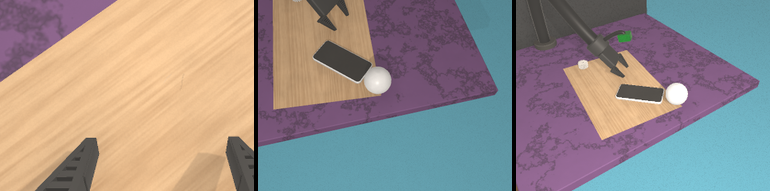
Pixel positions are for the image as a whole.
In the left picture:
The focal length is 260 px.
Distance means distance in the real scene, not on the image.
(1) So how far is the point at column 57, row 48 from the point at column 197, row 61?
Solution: 7.1 cm.
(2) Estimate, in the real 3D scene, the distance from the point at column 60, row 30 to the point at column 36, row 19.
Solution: 1.4 cm.
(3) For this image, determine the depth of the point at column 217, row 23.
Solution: 12.8 cm.
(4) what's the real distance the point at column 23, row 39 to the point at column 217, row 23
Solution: 10.0 cm.
